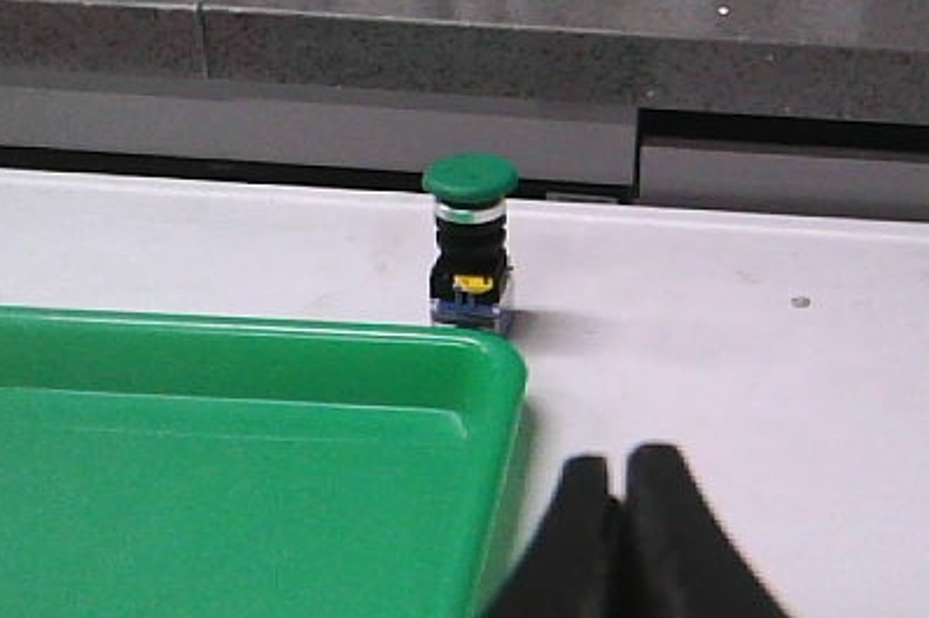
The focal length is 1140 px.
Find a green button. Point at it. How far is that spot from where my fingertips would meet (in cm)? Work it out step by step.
Where the fingertips would meet: at (636, 537), depth ≈ 11.7 cm
Green button: at (463, 180), depth ≈ 45.8 cm
Forward = object depth - fingertip depth = 45.8 - 11.7 = 34.1 cm
Right of the fingertips ≈ -6.8 cm
Down from the fingertips ≈ -5.0 cm
Total distance = √(forward² + right² + down²) = √(34.1² + (-6.8)² + (-5.0)²) = 35.1 cm
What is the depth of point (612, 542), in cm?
9.4
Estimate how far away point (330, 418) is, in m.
0.44
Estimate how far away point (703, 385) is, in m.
0.47
